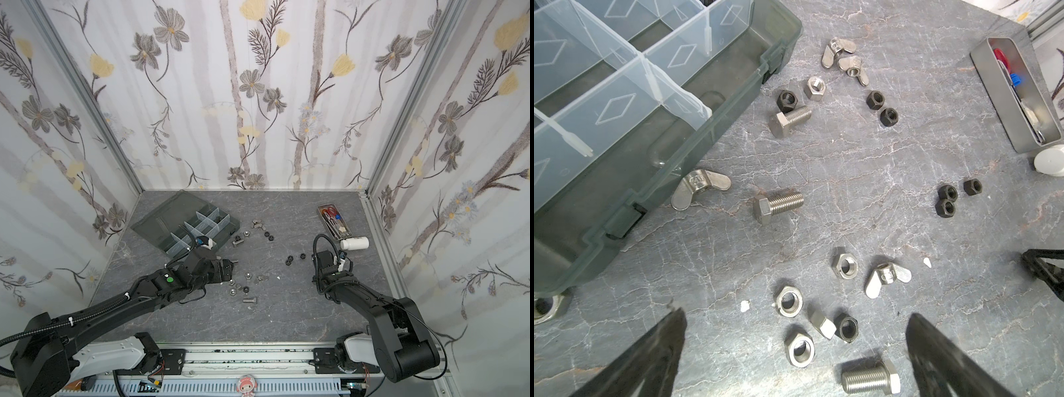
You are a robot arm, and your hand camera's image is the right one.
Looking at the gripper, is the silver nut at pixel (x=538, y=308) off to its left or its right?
left
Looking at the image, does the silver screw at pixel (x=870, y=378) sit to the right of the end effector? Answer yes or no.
yes
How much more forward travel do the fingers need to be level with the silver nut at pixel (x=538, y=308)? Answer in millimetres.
about 49 mm
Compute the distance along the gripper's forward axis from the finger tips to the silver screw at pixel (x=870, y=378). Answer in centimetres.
about 5.1 cm
